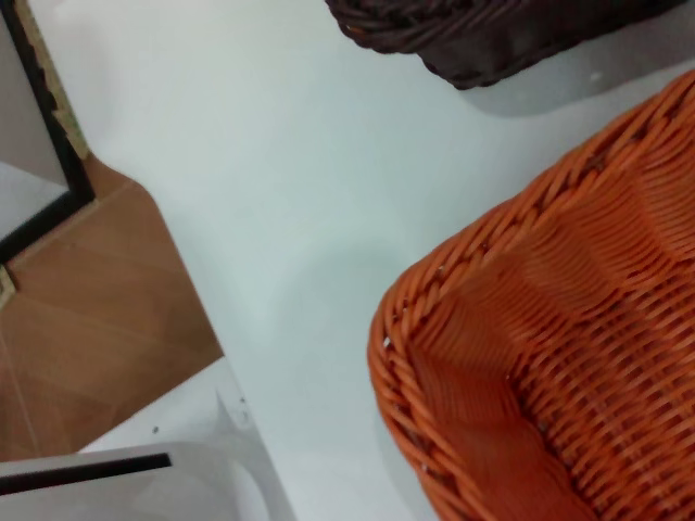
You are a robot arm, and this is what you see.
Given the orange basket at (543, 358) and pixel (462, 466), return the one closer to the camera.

Pixel (462, 466).

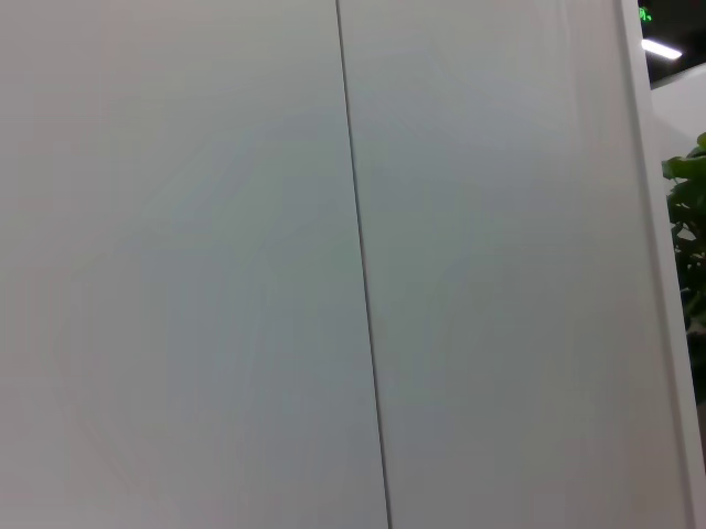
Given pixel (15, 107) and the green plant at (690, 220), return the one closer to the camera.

Pixel (15, 107).

